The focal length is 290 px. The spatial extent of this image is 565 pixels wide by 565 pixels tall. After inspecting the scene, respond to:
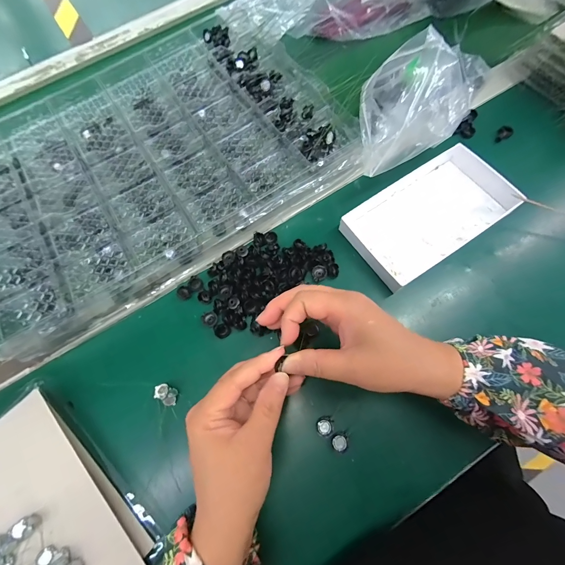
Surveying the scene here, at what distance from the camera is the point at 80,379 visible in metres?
0.300

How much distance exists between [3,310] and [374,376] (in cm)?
35.6

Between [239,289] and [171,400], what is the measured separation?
5.07 inches

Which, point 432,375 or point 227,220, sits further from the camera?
point 227,220

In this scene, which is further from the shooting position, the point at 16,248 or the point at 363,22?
the point at 363,22

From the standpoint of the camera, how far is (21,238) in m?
0.329

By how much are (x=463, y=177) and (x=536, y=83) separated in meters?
0.176

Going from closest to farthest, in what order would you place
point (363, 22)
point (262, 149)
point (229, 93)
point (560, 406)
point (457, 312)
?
point (560, 406) < point (457, 312) < point (262, 149) < point (229, 93) < point (363, 22)

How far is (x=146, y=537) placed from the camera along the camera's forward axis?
247mm

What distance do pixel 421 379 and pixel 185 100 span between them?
0.429 m

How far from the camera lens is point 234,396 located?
203 millimetres

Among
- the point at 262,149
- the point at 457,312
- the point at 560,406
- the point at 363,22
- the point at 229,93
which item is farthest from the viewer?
the point at 363,22

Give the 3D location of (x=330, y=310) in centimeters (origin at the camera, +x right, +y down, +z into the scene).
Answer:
(3.5, 2.0, 21.0)

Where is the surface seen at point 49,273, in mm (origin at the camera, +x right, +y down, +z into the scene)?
(-243, -9, 302)

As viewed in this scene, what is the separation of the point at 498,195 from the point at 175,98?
0.415 metres

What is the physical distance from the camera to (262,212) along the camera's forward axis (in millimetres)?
315

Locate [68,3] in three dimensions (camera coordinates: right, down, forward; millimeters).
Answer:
(-403, -524, 544)

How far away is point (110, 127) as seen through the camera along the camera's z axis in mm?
383

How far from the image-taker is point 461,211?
1.110 ft

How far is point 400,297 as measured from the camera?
0.314 meters

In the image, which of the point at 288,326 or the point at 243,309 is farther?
the point at 243,309

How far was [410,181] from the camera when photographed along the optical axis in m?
0.350

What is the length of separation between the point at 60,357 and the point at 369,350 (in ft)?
1.031
